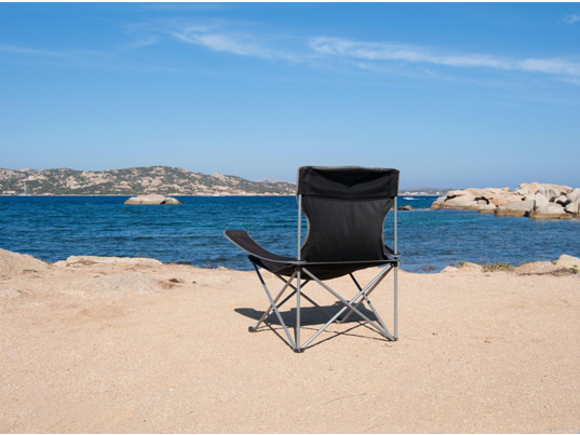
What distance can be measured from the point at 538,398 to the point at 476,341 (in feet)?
3.98

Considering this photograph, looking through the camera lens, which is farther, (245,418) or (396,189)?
(396,189)

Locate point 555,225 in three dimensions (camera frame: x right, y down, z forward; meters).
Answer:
(15.66, 0.45, 29.08)

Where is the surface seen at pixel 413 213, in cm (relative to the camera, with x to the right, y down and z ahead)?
(1163, -40, 4670)

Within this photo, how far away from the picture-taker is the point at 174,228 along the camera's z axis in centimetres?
2677

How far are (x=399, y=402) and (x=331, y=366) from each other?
78 centimetres

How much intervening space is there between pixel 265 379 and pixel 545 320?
3113mm

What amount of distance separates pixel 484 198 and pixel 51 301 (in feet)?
170

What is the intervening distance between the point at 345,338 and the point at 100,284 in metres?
3.36

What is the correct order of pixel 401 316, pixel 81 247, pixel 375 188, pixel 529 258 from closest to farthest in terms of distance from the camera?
pixel 375 188 → pixel 401 316 → pixel 529 258 → pixel 81 247

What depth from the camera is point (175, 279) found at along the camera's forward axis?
23.7ft

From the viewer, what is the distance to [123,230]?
25006mm

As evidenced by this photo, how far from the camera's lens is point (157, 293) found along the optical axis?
6.24 m

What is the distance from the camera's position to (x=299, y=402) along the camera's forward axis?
302 centimetres

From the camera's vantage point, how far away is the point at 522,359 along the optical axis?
12.3ft

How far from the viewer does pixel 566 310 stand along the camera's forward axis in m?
5.29

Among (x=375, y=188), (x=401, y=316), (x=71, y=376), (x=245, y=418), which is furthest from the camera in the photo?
(x=401, y=316)

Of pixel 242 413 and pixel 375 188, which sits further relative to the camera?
pixel 375 188

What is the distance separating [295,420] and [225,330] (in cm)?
195

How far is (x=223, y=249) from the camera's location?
15.1 metres

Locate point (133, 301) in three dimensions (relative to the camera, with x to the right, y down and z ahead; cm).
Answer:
(-182, 98, 579)

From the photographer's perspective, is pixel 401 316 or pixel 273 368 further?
pixel 401 316

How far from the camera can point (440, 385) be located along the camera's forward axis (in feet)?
10.6
